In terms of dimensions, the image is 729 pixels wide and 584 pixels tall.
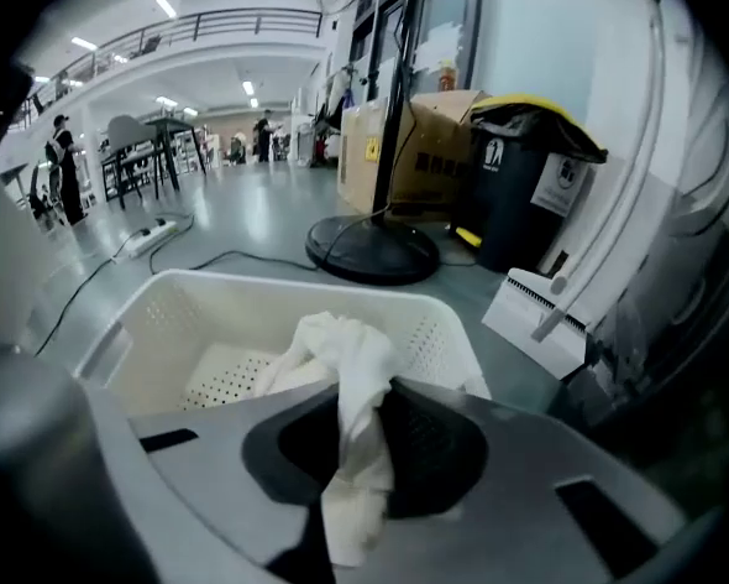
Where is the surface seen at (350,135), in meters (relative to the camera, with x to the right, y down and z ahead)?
(-0.072, -0.726, 0.713)

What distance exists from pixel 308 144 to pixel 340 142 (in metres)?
2.130

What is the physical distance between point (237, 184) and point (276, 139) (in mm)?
3857

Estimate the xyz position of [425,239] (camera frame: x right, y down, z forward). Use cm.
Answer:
(20.0, -17.2, 58.0)

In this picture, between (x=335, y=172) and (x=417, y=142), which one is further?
(x=335, y=172)

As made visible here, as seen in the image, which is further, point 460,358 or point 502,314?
point 502,314

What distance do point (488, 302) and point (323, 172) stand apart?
223.6 cm

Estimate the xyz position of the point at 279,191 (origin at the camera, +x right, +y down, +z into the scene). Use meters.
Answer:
(-0.555, -0.651, 1.070)

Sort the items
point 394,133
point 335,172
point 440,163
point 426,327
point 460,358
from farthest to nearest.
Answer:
1. point 335,172
2. point 440,163
3. point 394,133
4. point 426,327
5. point 460,358

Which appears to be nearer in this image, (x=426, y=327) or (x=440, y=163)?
(x=426, y=327)

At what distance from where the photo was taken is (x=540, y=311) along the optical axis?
301 mm

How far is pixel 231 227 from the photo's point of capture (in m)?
0.599

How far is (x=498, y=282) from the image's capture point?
0.511 metres

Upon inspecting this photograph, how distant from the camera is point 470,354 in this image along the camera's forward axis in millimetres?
140

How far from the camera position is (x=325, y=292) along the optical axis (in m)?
0.182

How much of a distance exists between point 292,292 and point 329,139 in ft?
9.266

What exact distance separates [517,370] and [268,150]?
5.446 metres

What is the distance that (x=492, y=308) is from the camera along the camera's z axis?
1.163 feet

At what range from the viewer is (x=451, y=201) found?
2.725 feet

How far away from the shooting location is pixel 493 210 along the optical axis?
500 mm

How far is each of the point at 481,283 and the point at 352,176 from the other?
722mm

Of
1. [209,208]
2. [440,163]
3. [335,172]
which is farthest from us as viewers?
[335,172]

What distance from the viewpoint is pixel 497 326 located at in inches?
13.69
